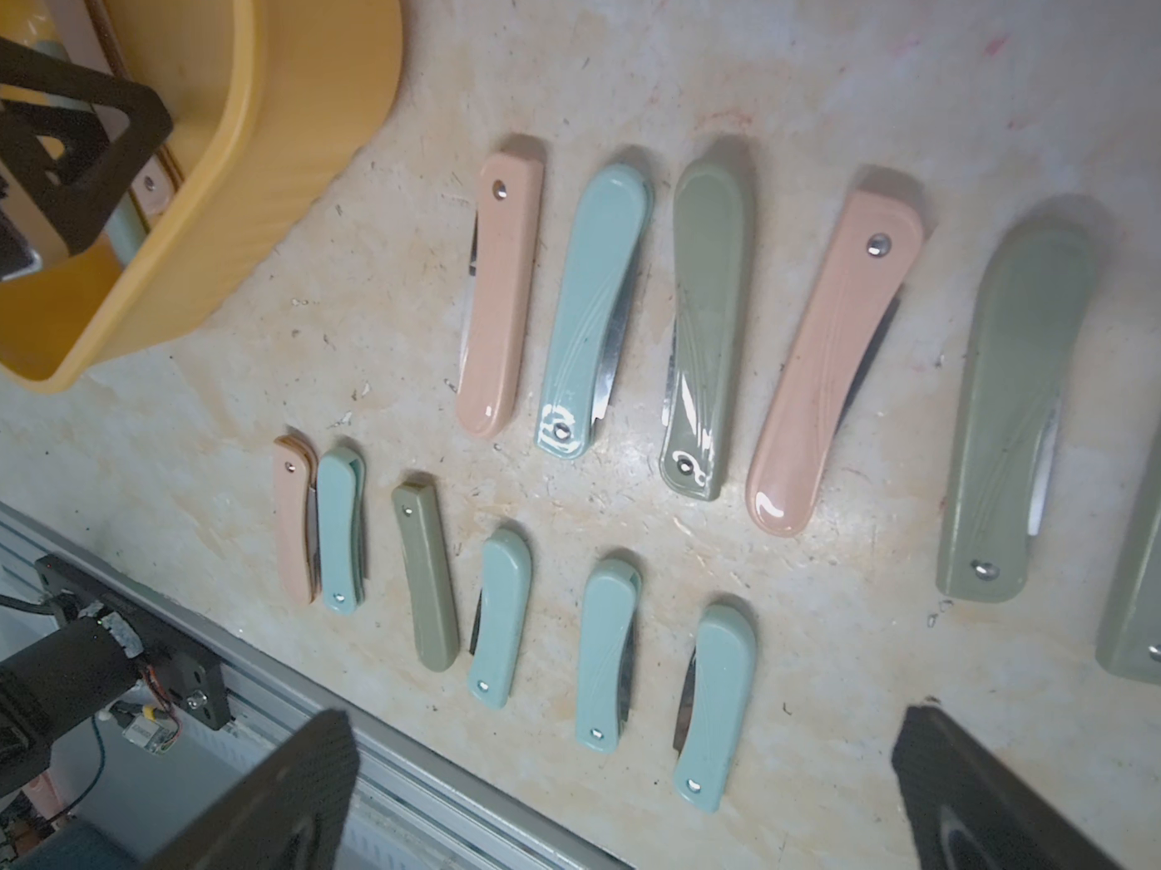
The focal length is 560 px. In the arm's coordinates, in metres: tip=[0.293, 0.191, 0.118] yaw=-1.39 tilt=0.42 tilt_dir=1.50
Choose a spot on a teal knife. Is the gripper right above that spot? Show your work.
Teal knife: pixel (617, 199)
Spot straight below the gripper: (757, 465)
Gap right in the picture ≈ -0.048 m
Gap up in the picture ≈ 0.074 m
Picture right, in the arm's axes = (cos(yaw), sin(yaw)) = (cos(-1.39), sin(-1.39)) = (0.180, -0.984)
Picture up, in the arm's axes = (-sin(yaw), cos(yaw)) = (0.984, 0.180)
Move = gap right · picture right + gap up · picture up = -0.048 · (0.180, -0.984) + 0.074 · (0.984, 0.180) = (0.064, 0.061) m
Goal = tip + move = (0.293, 0.191) + (0.064, 0.061) = (0.357, 0.252) m
Length of the move = √(0.064² + 0.061²) = 0.088 m
Lined up (within 0.02 m)? 0.088 ≥ 0.02, so no
